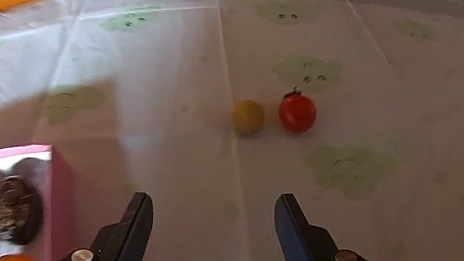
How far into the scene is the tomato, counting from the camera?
~8.0 in

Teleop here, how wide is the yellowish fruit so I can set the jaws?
~0.9 in

